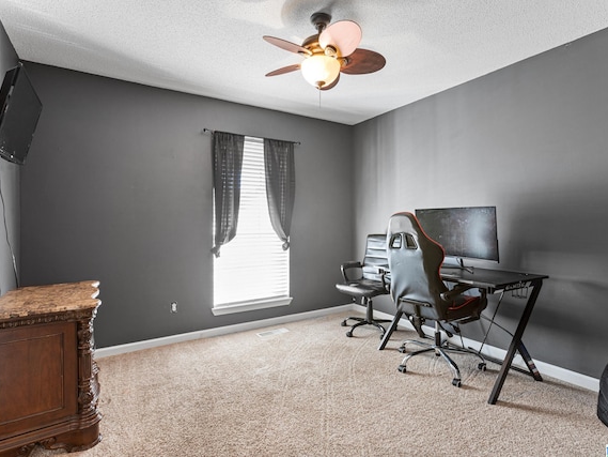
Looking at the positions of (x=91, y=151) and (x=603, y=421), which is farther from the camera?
(x=91, y=151)

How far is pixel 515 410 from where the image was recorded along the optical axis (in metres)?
2.32

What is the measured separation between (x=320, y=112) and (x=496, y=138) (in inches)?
84.2

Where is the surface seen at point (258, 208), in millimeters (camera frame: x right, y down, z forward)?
(-577, -255, 4188)

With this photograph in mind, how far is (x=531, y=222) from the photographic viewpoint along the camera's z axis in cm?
301

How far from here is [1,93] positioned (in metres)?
1.91

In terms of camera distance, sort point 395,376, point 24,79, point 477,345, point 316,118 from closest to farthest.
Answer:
point 24,79 → point 395,376 → point 477,345 → point 316,118

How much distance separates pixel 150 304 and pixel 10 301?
1.52 m

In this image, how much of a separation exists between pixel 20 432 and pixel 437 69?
4.09 metres

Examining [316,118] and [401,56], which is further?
[316,118]

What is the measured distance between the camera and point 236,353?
3317 mm

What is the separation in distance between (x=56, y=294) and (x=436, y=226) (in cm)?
320

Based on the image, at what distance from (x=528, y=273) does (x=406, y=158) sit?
188 centimetres

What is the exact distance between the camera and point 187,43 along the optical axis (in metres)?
2.70

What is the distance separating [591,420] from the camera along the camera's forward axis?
2206 mm

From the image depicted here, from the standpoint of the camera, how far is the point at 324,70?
2171 millimetres

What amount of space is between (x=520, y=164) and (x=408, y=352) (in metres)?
2.04

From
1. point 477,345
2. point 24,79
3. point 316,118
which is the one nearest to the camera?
point 24,79

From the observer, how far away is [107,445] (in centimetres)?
194

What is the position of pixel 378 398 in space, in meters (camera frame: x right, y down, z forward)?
(0.54, 1.24, 2.46)

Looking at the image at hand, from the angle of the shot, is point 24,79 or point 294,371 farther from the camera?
point 294,371

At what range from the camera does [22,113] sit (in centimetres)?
212

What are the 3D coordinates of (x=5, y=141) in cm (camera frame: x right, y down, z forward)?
(-181, -53, 200)
